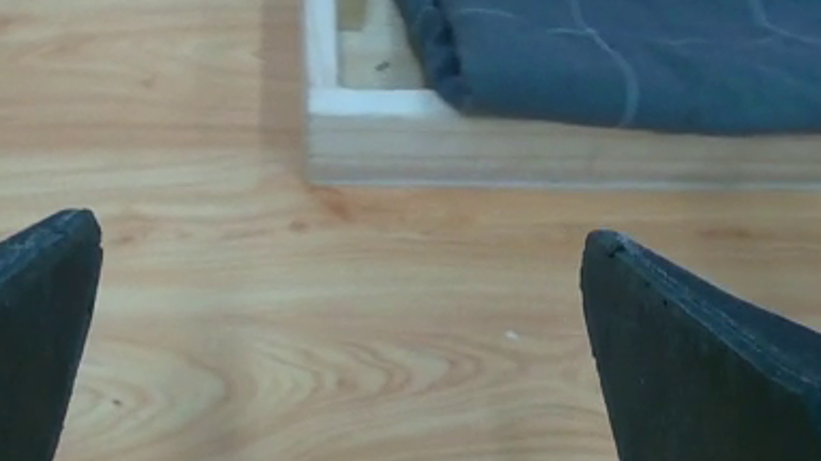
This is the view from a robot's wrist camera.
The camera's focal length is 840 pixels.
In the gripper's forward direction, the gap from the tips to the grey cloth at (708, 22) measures 0.222 metres.
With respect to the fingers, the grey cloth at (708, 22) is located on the right.
